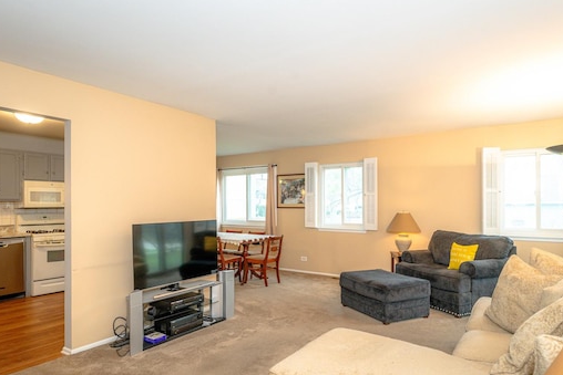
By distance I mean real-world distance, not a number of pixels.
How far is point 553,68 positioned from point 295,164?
4.61m

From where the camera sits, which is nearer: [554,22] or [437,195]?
[554,22]

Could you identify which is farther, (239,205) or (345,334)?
(239,205)

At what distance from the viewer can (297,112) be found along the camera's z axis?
4.49 meters

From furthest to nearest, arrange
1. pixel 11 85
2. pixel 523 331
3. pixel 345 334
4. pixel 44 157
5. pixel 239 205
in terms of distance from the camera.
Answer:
pixel 239 205 → pixel 44 157 → pixel 11 85 → pixel 345 334 → pixel 523 331

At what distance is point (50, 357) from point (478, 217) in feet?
18.4

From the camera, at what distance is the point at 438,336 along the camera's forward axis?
143 inches

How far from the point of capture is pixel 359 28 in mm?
2391

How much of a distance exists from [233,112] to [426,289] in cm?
314

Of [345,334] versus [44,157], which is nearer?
[345,334]

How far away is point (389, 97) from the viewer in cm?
392

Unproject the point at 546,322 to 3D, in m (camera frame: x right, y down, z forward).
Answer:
(1.17, 0.60, 1.61)

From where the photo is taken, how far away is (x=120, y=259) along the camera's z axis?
3595 mm

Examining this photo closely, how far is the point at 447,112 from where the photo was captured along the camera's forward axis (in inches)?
179

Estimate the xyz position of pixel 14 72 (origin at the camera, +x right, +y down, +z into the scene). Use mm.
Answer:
(-2173, -936, 2904)

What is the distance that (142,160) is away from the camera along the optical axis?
12.7 feet

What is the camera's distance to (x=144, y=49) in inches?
104

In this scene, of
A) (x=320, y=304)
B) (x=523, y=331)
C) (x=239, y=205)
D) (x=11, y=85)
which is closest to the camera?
(x=523, y=331)

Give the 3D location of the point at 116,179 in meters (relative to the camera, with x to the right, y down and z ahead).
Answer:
(-1.66, -0.08, 3.58)

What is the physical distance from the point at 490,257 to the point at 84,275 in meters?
4.77

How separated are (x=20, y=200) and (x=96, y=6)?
4.66 metres

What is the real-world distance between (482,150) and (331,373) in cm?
468

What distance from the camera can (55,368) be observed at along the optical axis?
2849 mm
